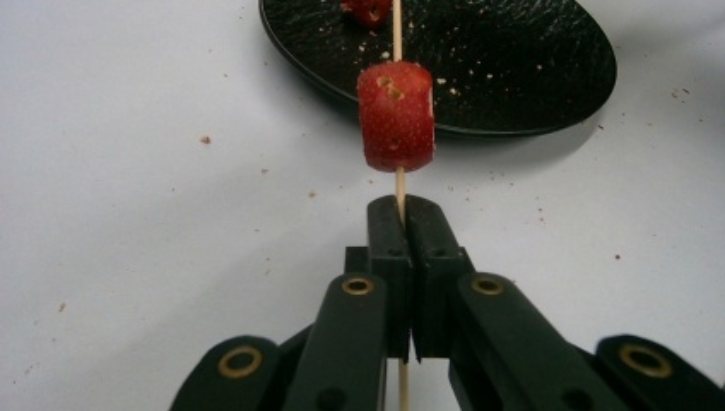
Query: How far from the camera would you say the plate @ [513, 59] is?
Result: 22.3 cm
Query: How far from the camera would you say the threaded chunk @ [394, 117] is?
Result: 8.2 cm
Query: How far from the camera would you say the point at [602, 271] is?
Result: 15.5 cm
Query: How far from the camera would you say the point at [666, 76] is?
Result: 25.3 cm
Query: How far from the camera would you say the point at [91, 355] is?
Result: 11.4 cm
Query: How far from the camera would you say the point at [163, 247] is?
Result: 13.7 cm
